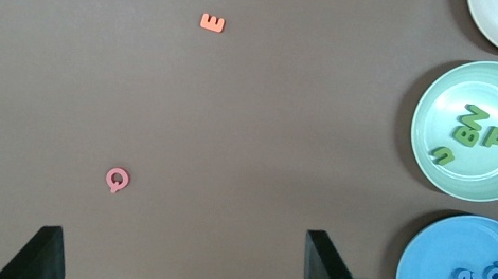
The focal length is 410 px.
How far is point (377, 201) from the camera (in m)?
0.603
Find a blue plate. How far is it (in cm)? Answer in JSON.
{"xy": [467, 261], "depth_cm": 59.6}
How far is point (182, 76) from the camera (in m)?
0.602
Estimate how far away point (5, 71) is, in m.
0.612
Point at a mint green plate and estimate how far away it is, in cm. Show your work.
Location: (488, 163)
Opposite edges: (478, 62), (478, 201)
Span in the image = 201 - 62 = 139 px
Actual span: about 19.7 cm
Distance from the camera = focal length * actual span / span in the image = 410 * 19.7 / 139 = 58.1 cm
